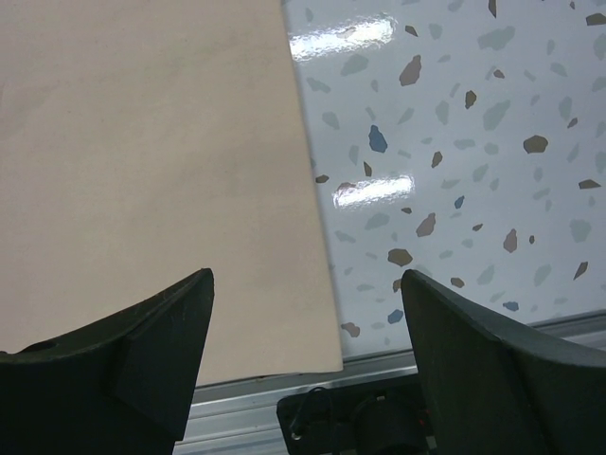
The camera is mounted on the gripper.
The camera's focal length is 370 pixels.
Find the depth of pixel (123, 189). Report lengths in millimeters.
Somewhere near 288mm.
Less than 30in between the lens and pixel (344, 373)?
yes
